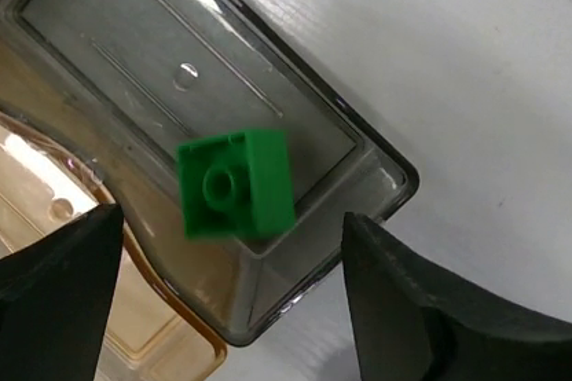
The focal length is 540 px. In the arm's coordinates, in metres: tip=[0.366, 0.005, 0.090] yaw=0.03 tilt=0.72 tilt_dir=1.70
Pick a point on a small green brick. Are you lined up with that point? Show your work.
Small green brick: pixel (233, 176)
Where the gripper would land, going straight down: (243, 191)
Offset right in the image ≈ -0.004 m
Offset up in the image ≈ 0.005 m
Image right, in the arm's axes = (cos(yaw), sin(yaw)) = (cos(0.03), sin(0.03)) = (1.000, 0.030)
Image up, in the arm's axes = (-sin(yaw), cos(yaw)) = (-0.030, 1.000)
Move = offset right × image right + offset up × image up = -0.004 × (1.000, 0.030) + 0.005 × (-0.030, 1.000) = (-0.004, 0.005) m
New position = tip + move = (0.366, 0.005) + (-0.004, 0.005) = (0.362, 0.010) m
Distance to move = √((-0.004)² + 0.005²) = 0.006 m
Lined up (within 0.02 m)? 0.006 < 0.02, so yes
